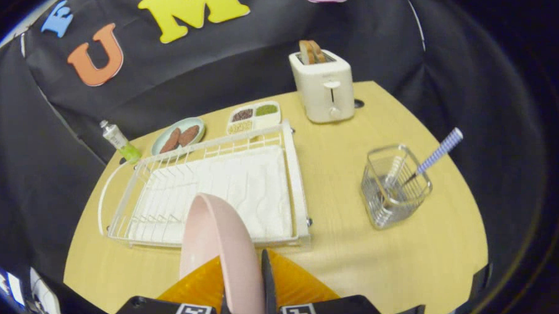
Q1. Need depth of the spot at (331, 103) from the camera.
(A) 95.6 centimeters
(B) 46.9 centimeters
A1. (B)

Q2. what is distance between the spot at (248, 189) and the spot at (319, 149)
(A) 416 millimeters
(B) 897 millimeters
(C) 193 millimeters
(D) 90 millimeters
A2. (C)

